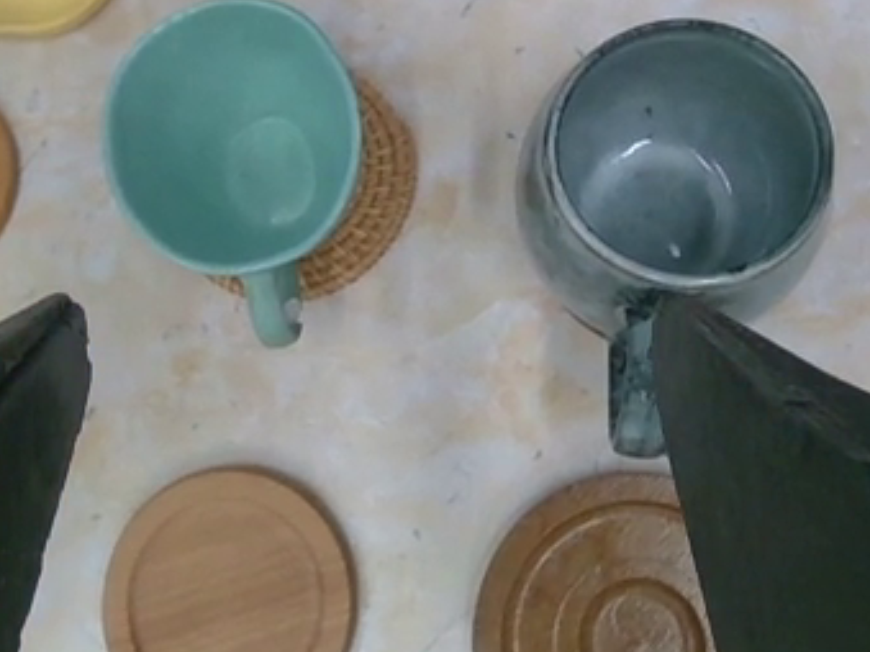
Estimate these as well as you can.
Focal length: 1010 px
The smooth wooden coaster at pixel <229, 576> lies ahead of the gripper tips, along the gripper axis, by 4.0 cm.
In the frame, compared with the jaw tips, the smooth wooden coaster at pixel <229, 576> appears lower.
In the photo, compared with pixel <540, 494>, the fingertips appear higher.
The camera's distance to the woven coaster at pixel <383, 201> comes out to 37.9 cm.
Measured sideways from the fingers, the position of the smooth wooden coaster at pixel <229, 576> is 5.5 cm left.
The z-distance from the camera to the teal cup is 38.2 cm.
